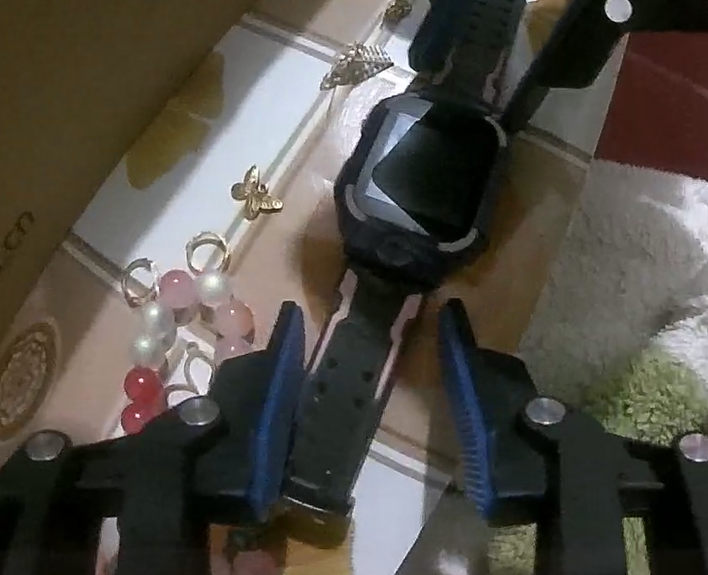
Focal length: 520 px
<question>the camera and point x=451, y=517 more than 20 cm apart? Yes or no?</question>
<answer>No.</answer>
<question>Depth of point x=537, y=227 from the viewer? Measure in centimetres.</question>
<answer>Roughly 13.6 cm.</answer>
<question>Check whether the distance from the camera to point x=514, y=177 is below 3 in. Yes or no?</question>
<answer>No.</answer>
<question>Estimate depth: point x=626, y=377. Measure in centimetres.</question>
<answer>Roughly 14.6 cm.</answer>
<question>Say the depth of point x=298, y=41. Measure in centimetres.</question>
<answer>Roughly 15.4 cm.</answer>
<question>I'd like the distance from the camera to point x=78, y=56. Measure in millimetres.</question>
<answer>Roughly 103 mm.</answer>
